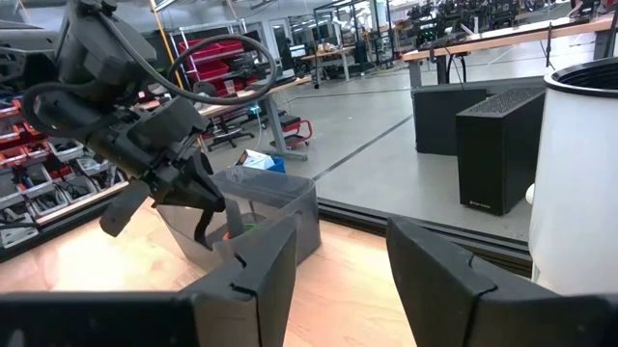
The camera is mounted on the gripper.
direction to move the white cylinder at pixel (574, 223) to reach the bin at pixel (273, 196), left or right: left
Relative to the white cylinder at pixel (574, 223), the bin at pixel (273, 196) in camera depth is farther.
